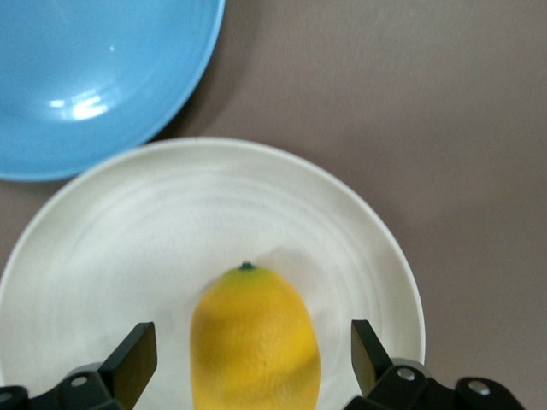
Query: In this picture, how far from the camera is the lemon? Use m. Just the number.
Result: 0.141
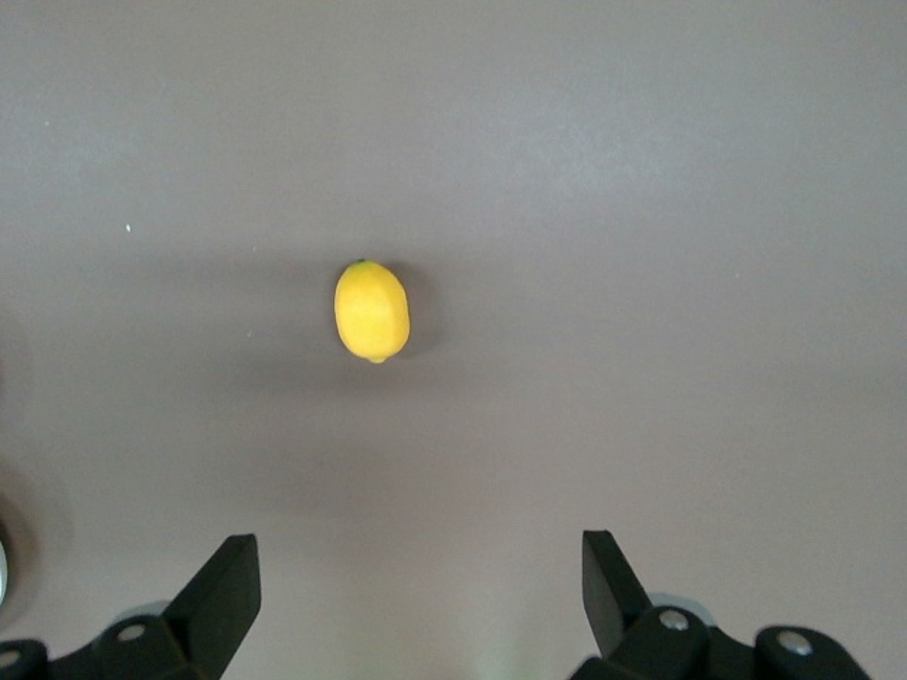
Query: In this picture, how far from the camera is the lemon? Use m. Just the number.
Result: 0.459
